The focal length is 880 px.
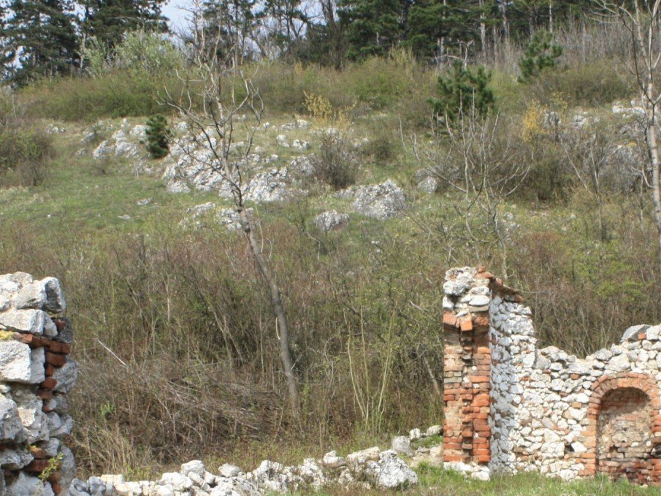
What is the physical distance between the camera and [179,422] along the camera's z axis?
15451 mm

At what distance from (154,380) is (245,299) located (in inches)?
121

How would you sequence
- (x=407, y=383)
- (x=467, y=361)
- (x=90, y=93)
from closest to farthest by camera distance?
(x=467, y=361) < (x=407, y=383) < (x=90, y=93)

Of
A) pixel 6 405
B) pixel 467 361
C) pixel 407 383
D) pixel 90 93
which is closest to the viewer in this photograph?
pixel 6 405

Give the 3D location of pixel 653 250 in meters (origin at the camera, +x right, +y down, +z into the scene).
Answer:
(6.80, 0.05, 18.23)

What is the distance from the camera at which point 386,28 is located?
39.0 m

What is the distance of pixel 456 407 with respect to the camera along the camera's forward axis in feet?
41.6

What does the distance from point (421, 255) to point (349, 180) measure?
8.83 metres

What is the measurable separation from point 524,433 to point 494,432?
0.52m

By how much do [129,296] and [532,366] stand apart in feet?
27.6

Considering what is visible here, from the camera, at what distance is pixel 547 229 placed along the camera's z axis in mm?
21116

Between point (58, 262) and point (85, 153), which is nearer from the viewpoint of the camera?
point (58, 262)

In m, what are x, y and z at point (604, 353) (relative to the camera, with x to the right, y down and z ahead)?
(4.22, 1.62, 13.25)

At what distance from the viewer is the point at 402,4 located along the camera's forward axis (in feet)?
135

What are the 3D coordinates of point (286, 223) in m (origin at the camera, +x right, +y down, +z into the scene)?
(-1.05, -0.56, 21.91)

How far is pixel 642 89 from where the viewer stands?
1726 centimetres

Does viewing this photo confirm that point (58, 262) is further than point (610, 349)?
Yes

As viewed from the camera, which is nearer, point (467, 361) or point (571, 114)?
point (467, 361)

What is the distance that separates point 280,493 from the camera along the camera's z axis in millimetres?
10645

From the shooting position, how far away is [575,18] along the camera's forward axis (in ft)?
132

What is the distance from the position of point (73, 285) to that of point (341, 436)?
642 centimetres

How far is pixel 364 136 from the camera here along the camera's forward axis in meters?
30.0

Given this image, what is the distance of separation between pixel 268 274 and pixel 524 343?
18.2 feet
